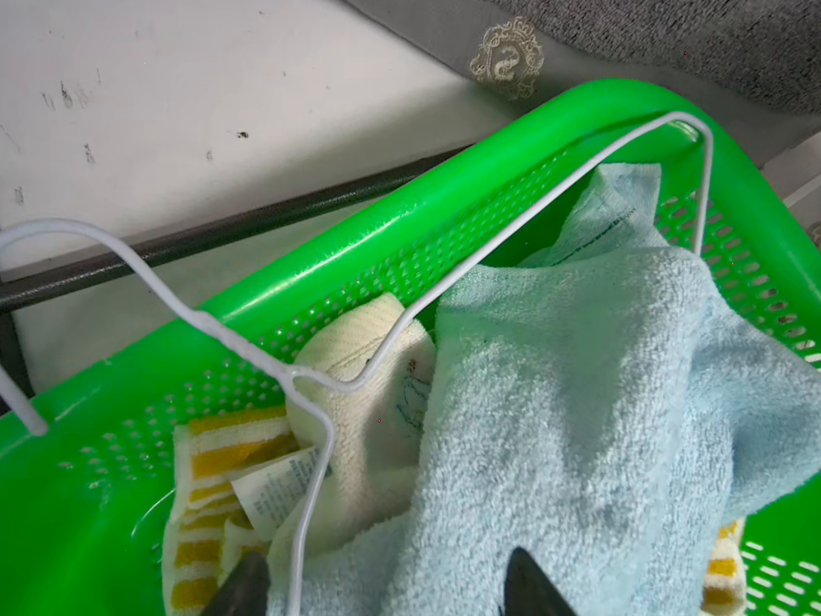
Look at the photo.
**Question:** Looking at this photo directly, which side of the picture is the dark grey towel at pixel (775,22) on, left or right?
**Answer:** Right.

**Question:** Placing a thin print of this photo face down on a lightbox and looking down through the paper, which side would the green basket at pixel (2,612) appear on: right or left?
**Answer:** Right.

